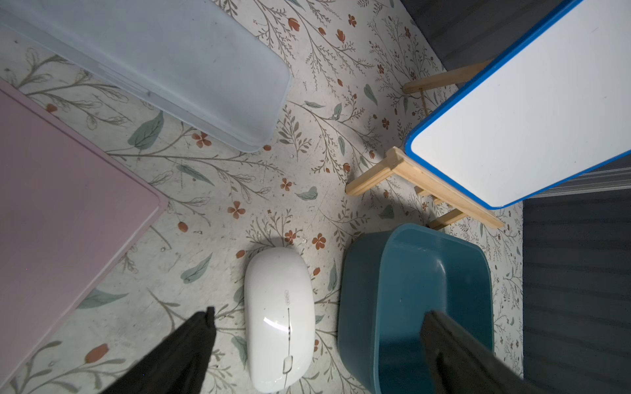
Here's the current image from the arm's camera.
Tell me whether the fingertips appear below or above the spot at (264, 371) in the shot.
above
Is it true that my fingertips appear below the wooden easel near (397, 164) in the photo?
yes
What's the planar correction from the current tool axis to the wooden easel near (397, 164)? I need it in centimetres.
right 7.3 centimetres and up 2.3 centimetres
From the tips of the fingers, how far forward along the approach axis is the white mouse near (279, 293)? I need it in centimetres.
about 6.4 centimetres
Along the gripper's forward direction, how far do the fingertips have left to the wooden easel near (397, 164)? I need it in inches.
about 4.9 inches
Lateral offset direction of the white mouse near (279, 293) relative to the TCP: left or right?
left
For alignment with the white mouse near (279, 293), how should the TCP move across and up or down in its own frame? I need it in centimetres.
left 2.9 centimetres and down 5.7 centimetres
